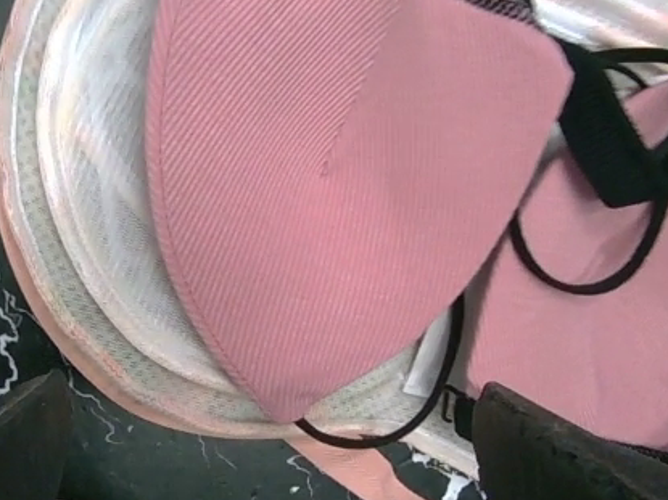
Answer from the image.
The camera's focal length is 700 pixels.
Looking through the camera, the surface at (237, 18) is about 0.188 m away.
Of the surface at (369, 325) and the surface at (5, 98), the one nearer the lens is the surface at (5, 98).
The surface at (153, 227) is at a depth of 0.210 m.
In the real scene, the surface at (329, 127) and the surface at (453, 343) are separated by 0.081 m, point to point.
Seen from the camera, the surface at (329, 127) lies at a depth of 0.206 m.
